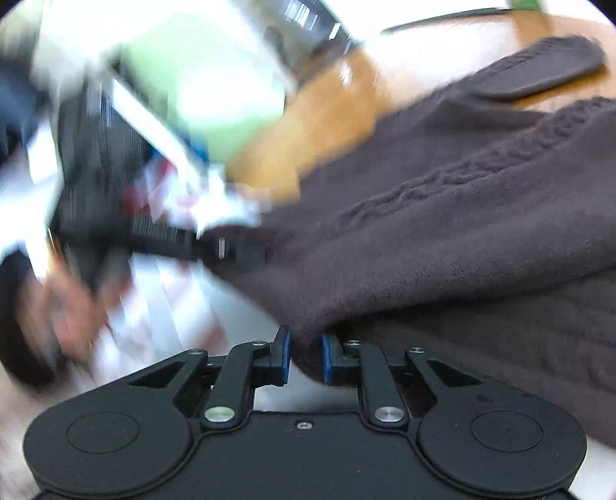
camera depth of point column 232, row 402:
0.06 meters
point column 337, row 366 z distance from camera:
0.09 meters
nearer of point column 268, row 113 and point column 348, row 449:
Point column 348, row 449
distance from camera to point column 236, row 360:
0.08 meters
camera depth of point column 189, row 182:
0.71 meters
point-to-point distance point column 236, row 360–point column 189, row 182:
0.74 meters
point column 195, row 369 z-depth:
0.07 meters
